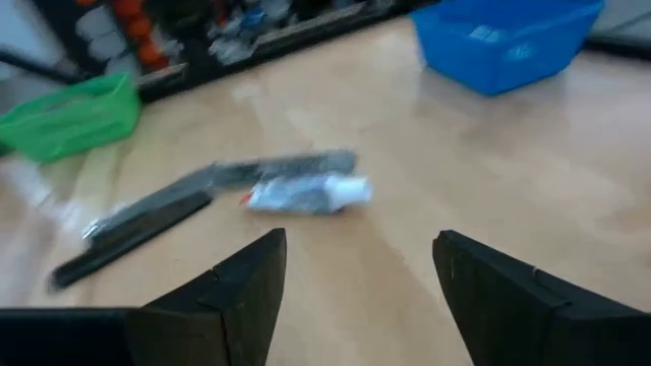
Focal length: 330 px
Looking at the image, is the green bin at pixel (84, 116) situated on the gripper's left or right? Left.
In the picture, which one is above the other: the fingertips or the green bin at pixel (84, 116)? The green bin at pixel (84, 116).
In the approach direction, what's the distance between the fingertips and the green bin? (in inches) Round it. Approx. 12 in.
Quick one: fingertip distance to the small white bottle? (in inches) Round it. Approx. 5 in.
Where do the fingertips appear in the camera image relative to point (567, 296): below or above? Above.
